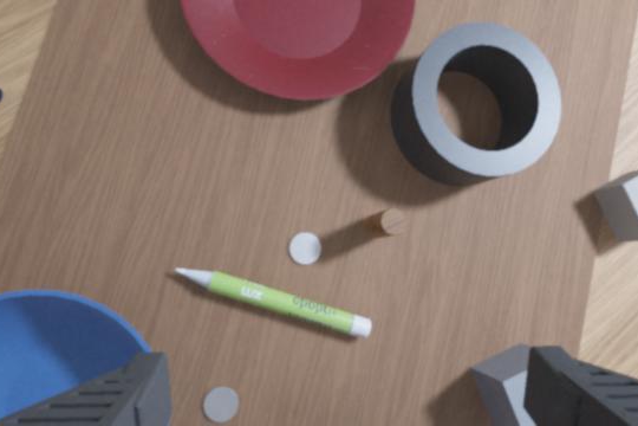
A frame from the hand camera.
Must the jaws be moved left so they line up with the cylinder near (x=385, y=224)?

no

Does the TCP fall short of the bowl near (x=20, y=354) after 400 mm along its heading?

no

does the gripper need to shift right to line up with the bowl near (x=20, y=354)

no

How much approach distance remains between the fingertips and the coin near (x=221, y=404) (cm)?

19 cm

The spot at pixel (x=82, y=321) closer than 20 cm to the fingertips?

no

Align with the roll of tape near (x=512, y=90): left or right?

right

